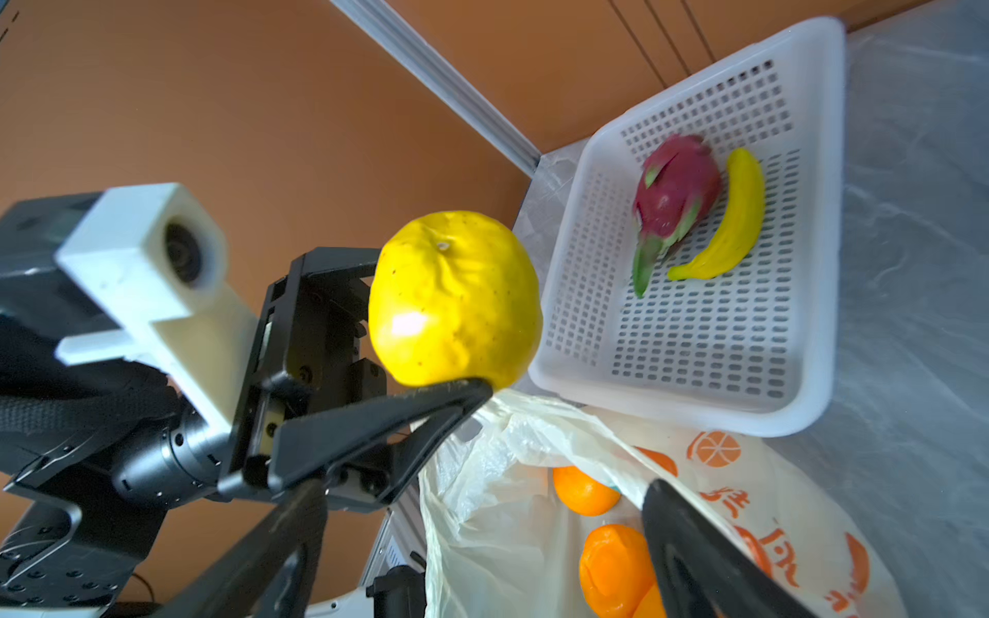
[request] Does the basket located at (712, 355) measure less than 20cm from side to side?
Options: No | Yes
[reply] No
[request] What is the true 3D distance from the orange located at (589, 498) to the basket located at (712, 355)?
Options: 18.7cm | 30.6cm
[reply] 18.7cm
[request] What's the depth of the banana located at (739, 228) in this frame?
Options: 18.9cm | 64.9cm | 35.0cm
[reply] 35.0cm
